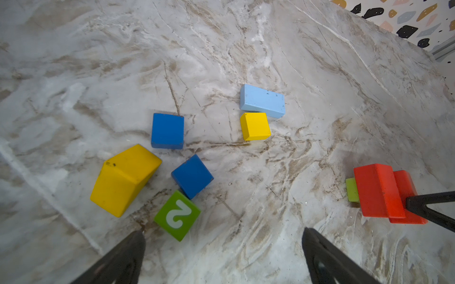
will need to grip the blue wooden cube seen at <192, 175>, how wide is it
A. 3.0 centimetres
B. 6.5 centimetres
A
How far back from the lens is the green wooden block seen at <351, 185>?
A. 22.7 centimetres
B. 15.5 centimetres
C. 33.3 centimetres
A
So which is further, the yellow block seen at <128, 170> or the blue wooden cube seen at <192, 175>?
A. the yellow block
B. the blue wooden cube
B
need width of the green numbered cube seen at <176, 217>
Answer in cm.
2.9 centimetres
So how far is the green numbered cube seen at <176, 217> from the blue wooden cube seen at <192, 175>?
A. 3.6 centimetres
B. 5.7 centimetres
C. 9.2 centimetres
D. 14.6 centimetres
A
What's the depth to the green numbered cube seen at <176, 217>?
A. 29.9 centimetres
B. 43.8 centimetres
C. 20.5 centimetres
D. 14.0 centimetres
D
